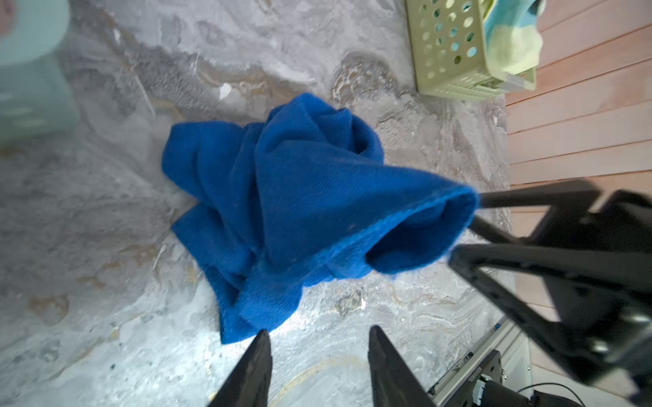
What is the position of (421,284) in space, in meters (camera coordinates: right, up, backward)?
(0.137, -0.095, -0.307)

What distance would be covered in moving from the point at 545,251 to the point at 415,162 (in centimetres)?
21.0

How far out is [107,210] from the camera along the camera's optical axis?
0.429ft

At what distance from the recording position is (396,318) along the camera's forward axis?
27.4 cm

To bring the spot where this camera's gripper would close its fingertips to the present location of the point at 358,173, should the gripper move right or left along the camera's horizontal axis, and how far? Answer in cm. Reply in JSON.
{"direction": "right", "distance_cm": 2.0}

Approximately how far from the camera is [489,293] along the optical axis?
0.422 ft

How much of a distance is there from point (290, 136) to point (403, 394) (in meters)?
0.127

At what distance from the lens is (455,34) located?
0.851ft

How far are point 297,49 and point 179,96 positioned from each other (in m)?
0.112

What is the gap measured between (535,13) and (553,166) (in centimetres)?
33.2

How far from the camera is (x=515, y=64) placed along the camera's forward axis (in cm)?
34.8

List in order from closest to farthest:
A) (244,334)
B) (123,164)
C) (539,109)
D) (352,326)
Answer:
(123,164), (244,334), (352,326), (539,109)

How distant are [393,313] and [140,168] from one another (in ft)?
0.903

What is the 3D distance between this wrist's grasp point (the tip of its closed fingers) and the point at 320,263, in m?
0.030

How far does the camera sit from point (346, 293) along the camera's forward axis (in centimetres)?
23.1

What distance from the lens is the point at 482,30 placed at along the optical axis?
23.8 centimetres

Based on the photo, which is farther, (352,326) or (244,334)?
(352,326)

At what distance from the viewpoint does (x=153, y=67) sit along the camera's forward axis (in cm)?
14.5

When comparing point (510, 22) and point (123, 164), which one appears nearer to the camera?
point (123, 164)

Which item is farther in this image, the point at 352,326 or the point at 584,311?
the point at 352,326

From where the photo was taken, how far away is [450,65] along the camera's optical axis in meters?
0.270

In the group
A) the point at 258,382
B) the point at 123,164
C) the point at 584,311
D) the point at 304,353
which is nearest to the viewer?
the point at 258,382

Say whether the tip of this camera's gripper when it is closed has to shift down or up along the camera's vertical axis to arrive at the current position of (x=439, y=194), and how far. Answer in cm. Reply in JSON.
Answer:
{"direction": "up", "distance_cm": 5.7}

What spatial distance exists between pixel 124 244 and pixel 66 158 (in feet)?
0.166

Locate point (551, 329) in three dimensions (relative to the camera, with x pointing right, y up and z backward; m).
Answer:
(0.124, -0.060, -0.121)

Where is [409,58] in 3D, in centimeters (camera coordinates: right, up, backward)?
(12.0, 18.9, -30.5)

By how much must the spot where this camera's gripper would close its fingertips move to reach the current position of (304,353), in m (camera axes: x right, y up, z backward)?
(-0.013, -0.069, -0.107)
